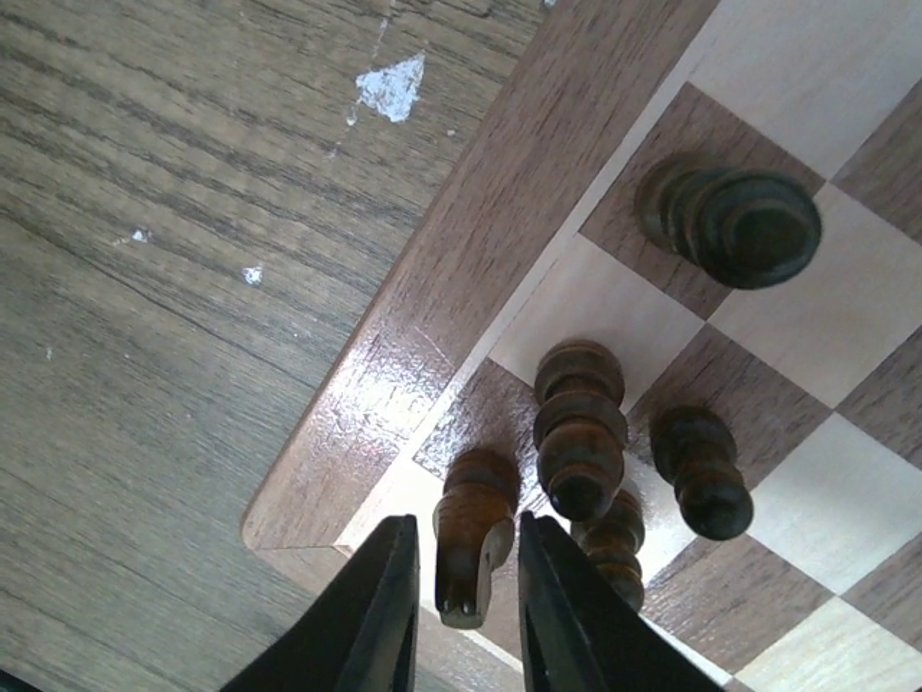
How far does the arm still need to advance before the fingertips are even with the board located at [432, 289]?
0.037m.
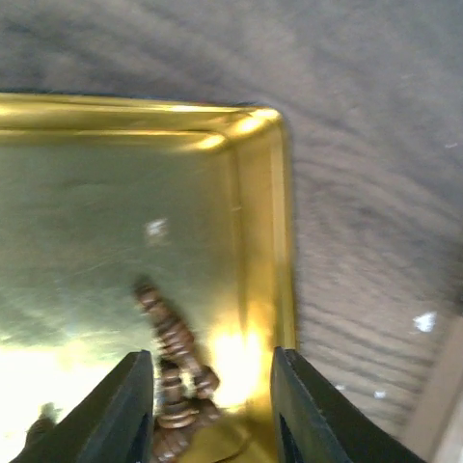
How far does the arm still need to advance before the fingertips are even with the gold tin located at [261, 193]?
0.089m.
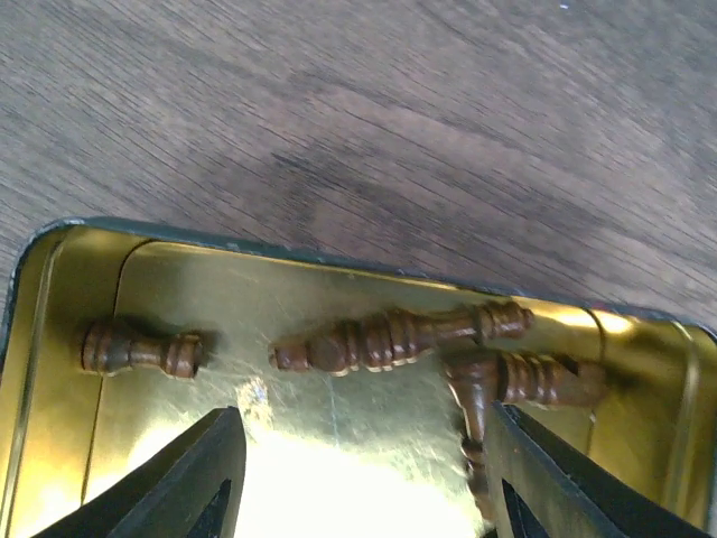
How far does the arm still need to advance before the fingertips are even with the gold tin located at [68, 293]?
0.032m.
